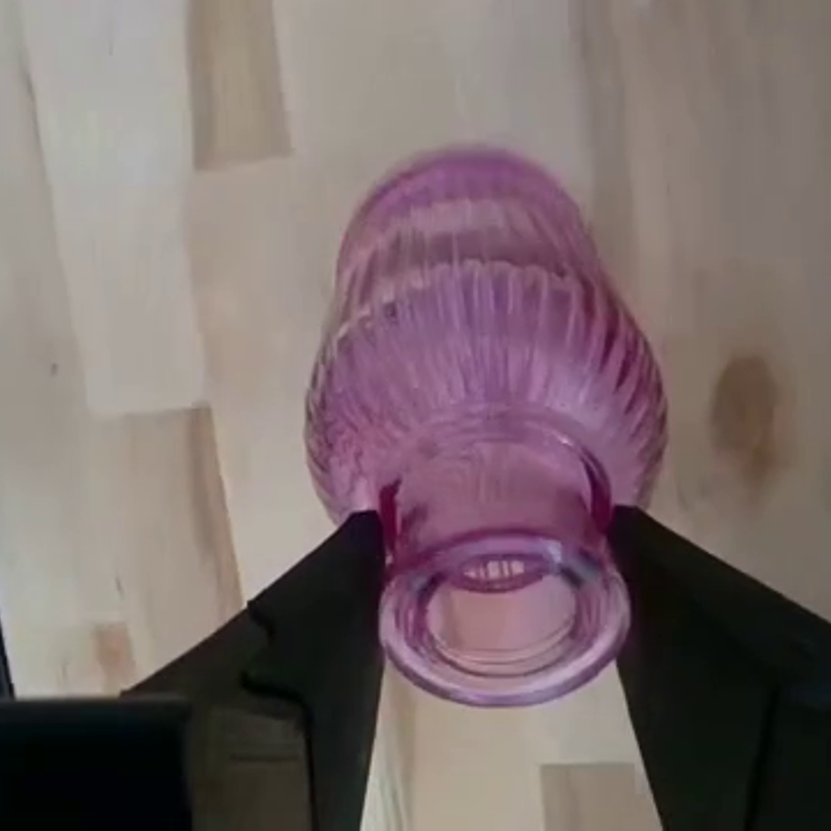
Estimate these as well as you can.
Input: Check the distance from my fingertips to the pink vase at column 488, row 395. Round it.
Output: 0.02 m
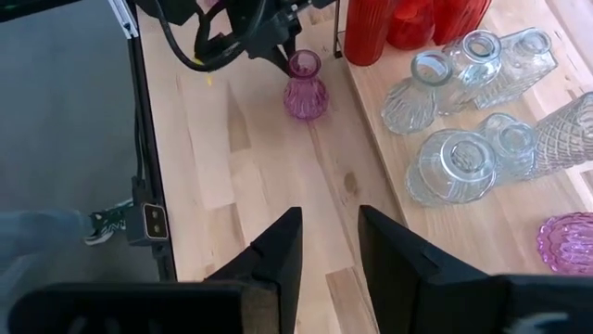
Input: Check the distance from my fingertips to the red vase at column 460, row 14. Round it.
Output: 0.38 m
